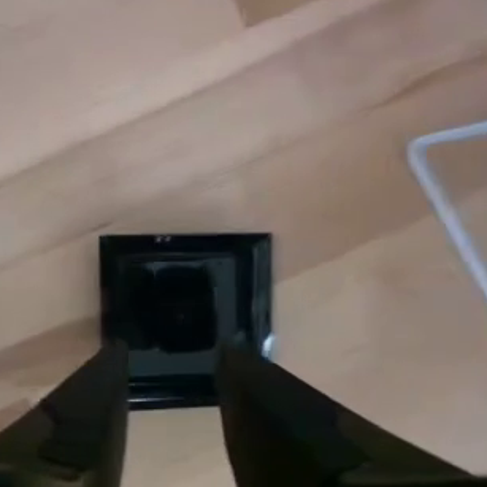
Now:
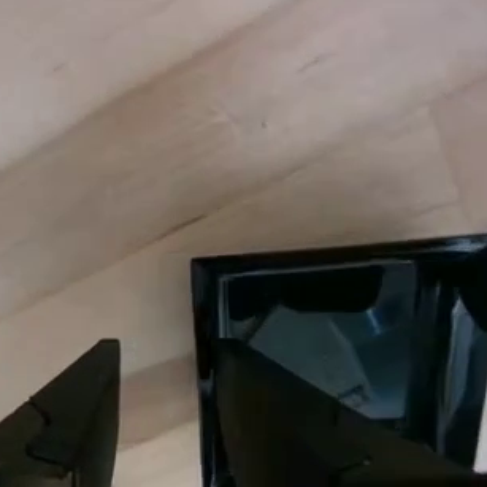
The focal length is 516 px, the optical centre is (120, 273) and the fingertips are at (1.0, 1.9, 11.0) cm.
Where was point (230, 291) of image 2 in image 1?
[122, 264]
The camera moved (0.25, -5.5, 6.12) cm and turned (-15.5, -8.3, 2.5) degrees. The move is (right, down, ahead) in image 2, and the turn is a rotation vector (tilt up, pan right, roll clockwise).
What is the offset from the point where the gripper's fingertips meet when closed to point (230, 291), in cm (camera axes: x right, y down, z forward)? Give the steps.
Same point in image 1: (122, 264)
Lens distortion: small
With the camera's turn undone = (122, 264) rotated by (15.5, 8.3, -2.5) degrees = (196, 117)
Parallax in y = 117 - 291 = -174 px
Pixels from centre = 117 - 273 = -156 px
Depth = (focal length · move down - pixels from centre · move ahead) / parallax = (516 · (-5.5) - (-156) · 6.12) / (-174) = (-2838 - (-954.72)) / (-174) = -1883.28 / (-174) = 10.8 cm
Right of the camera = (x - centre x) · depth / focal length = (230 - 120) · 10.8 / 516 = 2.3 cm
Down from the camera = (y - centre y) · depth / focal length = (291 - 273) · 10.8 / 516 = 0.4 cm
Offset = (right, down, depth) - fingertips = (2.3, 0.4, 10.8) - (1.0, 1.9, 11.0) = (1.3, -1.5, -0.2) cm
Would closing now pinch that exact spot? maybe
